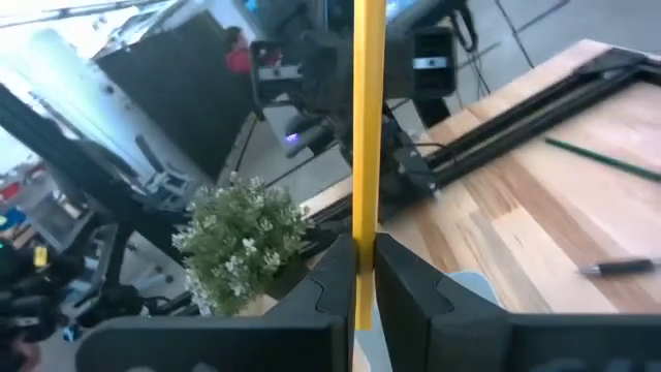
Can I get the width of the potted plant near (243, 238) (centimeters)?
About 17.0 cm, judging by the image.
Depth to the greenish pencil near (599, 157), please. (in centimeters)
About 39.9 cm from the camera.
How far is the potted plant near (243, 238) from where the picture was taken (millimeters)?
I'd say 418 mm.
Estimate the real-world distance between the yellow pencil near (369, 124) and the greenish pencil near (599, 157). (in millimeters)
Around 443 mm, point to point.
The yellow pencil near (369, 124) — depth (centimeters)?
Around 8.6 cm.
